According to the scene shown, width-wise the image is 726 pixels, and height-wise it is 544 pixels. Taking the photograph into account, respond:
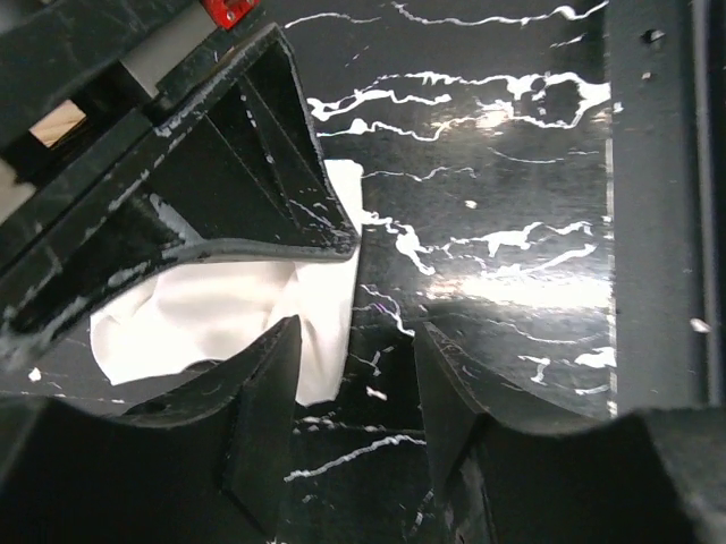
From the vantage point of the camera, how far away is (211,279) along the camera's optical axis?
192 mm

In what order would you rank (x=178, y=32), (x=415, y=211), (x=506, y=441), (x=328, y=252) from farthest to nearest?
1. (x=415, y=211)
2. (x=328, y=252)
3. (x=178, y=32)
4. (x=506, y=441)

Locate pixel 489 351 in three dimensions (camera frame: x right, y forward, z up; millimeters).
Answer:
(49, 174, -30)

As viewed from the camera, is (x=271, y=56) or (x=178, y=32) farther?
(x=271, y=56)

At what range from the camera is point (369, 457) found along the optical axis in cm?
17.9

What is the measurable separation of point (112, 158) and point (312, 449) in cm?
14.3

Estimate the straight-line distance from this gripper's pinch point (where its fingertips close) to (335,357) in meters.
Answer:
0.04

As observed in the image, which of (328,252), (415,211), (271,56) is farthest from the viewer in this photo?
(415,211)

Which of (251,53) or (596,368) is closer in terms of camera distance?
(251,53)

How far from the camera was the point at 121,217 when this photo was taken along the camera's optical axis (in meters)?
0.09

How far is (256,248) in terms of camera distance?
0.12 m

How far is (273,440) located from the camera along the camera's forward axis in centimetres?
10.7

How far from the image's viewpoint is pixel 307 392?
18.2cm

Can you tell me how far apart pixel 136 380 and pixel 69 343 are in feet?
0.13

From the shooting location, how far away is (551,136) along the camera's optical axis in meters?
0.18

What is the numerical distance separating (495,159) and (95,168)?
0.490 ft

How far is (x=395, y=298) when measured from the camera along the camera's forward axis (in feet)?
0.60

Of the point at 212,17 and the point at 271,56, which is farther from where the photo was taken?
the point at 271,56

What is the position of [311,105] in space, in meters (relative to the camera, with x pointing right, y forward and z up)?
(-0.024, 0.198, 0.077)

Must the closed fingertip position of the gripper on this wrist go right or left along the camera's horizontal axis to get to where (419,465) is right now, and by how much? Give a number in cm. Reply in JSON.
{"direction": "right", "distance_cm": 2.4}

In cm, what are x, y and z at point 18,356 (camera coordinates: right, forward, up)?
(-5.1, 6.5, -1.2)

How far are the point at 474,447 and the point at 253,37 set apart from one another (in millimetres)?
107

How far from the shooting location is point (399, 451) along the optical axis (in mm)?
177

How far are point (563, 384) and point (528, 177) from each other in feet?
0.27

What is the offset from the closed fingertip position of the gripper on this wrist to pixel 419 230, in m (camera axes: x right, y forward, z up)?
(0.025, 0.035, 0.038)

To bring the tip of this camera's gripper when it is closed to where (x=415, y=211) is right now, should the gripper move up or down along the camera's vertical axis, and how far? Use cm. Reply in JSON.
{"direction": "up", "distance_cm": 4.6}

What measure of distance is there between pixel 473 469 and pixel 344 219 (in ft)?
0.34
